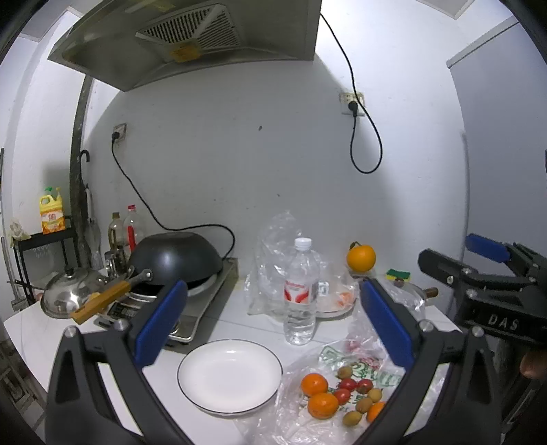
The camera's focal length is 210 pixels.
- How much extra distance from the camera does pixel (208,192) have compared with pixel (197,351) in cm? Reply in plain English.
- Relative to pixel (197,351), pixel (208,192) is further back by 40.9 cm.
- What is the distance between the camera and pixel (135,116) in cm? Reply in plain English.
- The photo places pixel (135,116) at a depth of 71.6 cm.
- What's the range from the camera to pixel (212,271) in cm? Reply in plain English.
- From the lens, pixel (212,271) is about 56.3 cm away.
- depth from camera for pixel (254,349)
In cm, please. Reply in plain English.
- The camera sees pixel (254,349) at a depth of 35.2 cm.
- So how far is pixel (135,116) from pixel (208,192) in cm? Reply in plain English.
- The 3D distance between pixel (135,116) and pixel (208,192) comes to 53.9 cm.
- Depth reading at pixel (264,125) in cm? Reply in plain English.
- The depth at pixel (264,125) is 68.6 cm.
